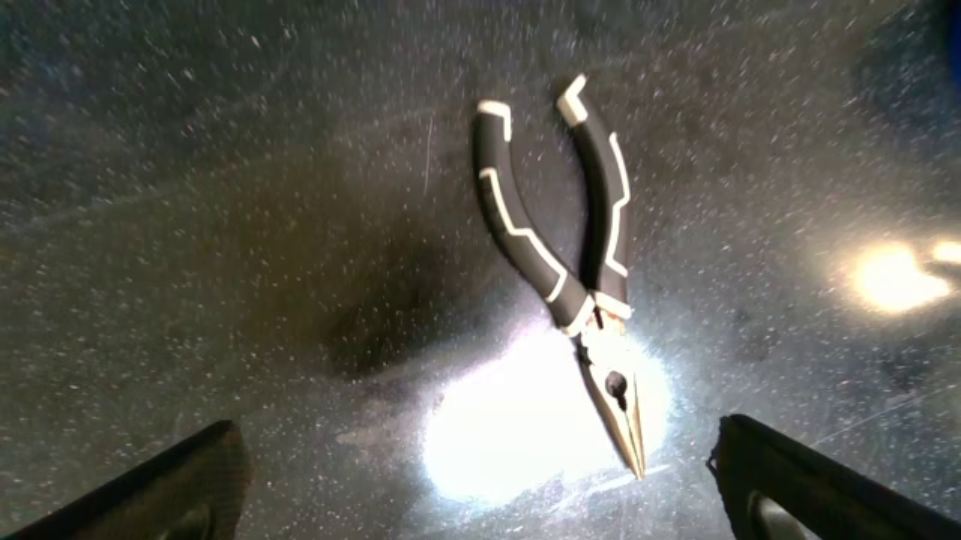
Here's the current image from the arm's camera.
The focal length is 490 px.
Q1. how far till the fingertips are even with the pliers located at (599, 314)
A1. 9.8 cm.

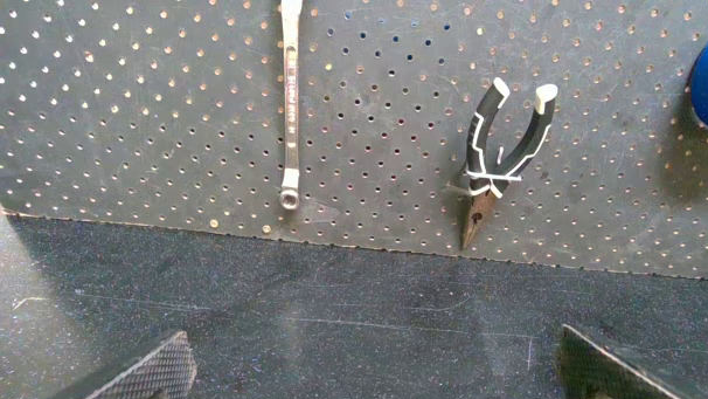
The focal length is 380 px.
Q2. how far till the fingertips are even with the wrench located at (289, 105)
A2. 23.8 cm.

